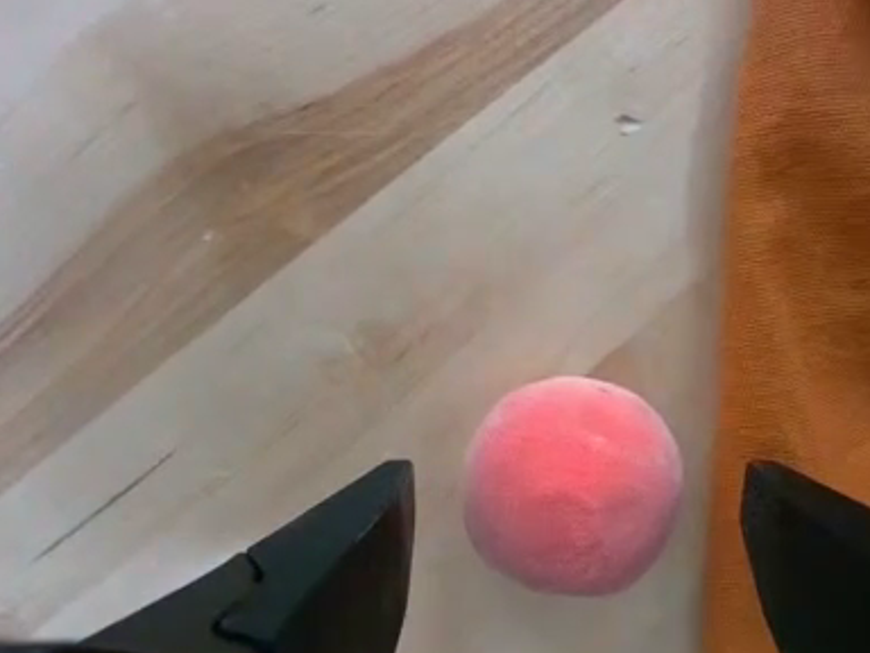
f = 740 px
Should the operator aim the camera further right or left to push the pink ball out of the frame sooner?
Answer: Left
To spot the pink ball near the beginning of an edge-to-edge sweep of the photo, should the sweep begin at the right or left edge?
Answer: Right
